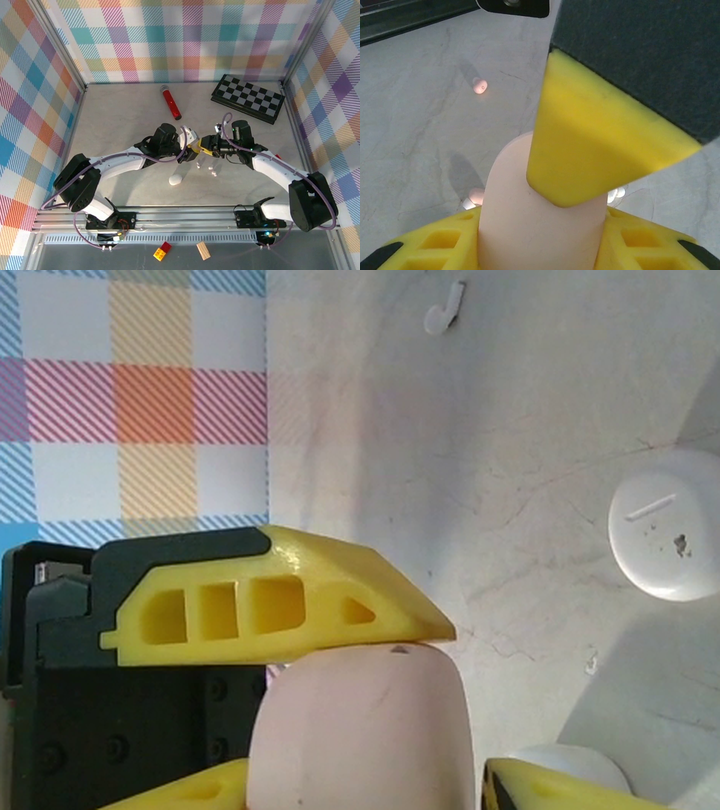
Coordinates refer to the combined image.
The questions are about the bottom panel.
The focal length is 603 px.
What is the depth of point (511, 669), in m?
0.304
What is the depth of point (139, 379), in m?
0.680
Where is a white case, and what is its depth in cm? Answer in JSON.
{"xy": [682, 523], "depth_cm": 18.5}
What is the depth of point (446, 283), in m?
0.334
